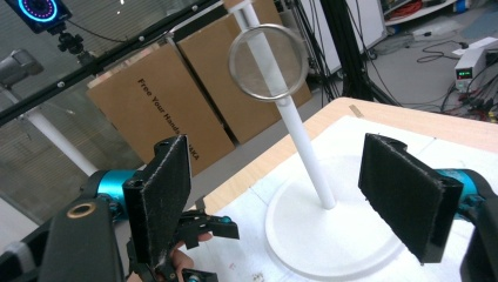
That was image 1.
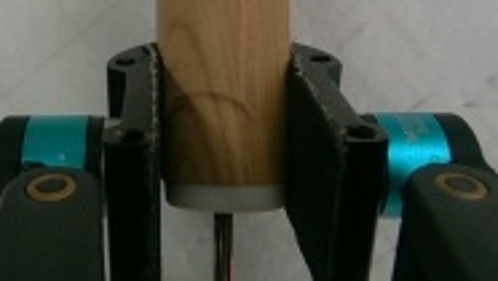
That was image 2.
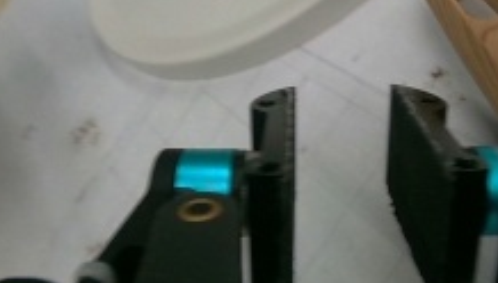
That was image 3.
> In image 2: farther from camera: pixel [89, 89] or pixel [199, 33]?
pixel [89, 89]
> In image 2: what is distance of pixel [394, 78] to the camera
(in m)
0.13 meters
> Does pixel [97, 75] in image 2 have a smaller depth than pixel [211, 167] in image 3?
no
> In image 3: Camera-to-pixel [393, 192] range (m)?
0.10 meters
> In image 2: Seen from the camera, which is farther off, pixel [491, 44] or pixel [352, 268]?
pixel [491, 44]
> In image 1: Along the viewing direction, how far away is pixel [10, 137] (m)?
2.13 meters
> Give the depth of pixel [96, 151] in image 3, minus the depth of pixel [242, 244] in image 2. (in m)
0.09 meters
